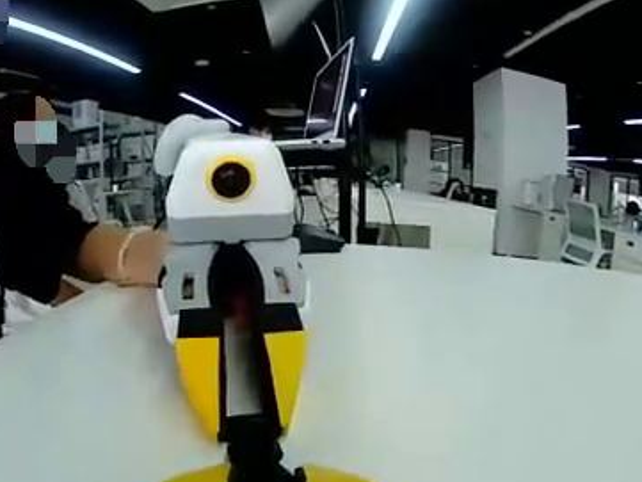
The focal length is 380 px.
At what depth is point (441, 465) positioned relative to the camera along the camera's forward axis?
12.6 centimetres

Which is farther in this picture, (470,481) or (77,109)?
(77,109)

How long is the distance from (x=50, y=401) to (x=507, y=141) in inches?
205.91

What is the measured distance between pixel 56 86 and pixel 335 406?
548.9 cm

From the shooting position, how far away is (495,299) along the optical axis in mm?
352

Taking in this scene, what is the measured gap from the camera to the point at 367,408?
167 millimetres

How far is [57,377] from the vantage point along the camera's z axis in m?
0.167

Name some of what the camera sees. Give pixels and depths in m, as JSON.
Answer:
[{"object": "monitor", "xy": [333, 88], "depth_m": 0.859}, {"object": "buckle", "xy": [249, 450], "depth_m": 0.125}]

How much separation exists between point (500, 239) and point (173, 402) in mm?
5066

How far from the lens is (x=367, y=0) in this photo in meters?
3.381

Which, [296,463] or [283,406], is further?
[283,406]

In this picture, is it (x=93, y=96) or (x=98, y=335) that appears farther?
(x=93, y=96)

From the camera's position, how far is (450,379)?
19.5cm

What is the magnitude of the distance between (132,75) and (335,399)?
5.661 metres

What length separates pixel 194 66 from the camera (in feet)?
15.709

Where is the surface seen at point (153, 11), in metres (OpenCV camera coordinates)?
(-1.357, -2.124, 2.621)

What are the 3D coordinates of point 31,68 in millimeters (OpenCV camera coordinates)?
(-3330, -2328, 3162)

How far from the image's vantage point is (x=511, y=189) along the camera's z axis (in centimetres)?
449.0
